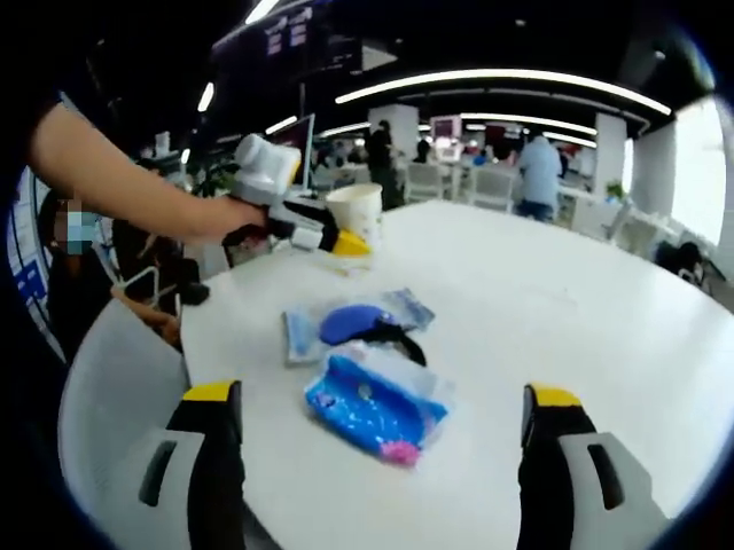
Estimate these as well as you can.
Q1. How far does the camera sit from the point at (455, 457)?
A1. approx. 0.181 m

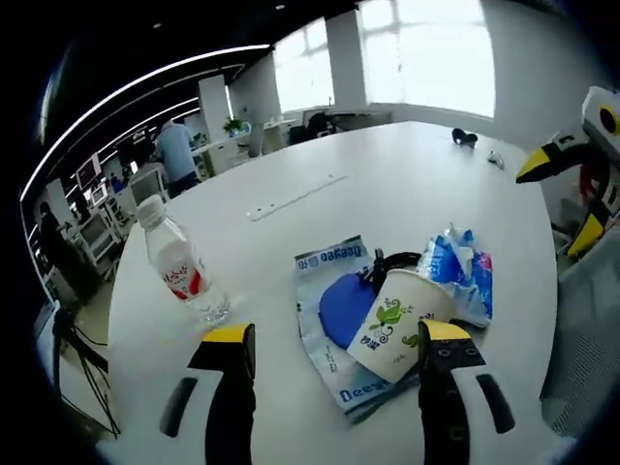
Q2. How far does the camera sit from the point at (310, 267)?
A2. approx. 0.273 m

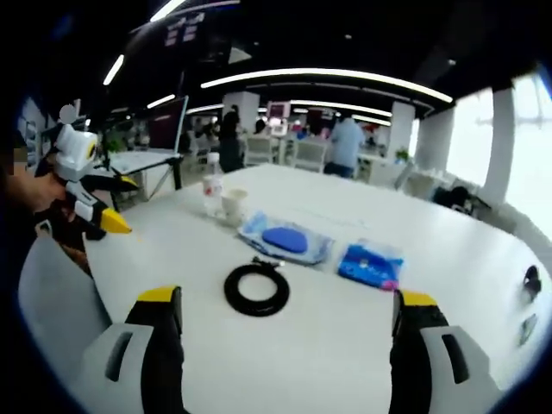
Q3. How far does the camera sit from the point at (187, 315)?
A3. approx. 0.213 m

